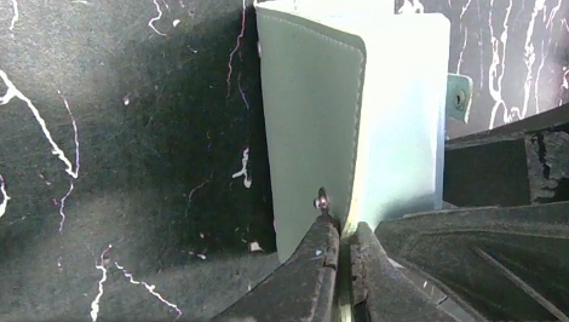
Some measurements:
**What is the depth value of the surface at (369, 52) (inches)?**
The camera is 4.6 in from the surface at (369, 52).

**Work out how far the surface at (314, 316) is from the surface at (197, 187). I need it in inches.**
That's roughly 4.7 in.

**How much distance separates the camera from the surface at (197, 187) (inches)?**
I'd say 7.6 in.

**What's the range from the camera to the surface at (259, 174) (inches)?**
I'd say 8.3 in.

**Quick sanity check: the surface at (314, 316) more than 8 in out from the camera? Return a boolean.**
False

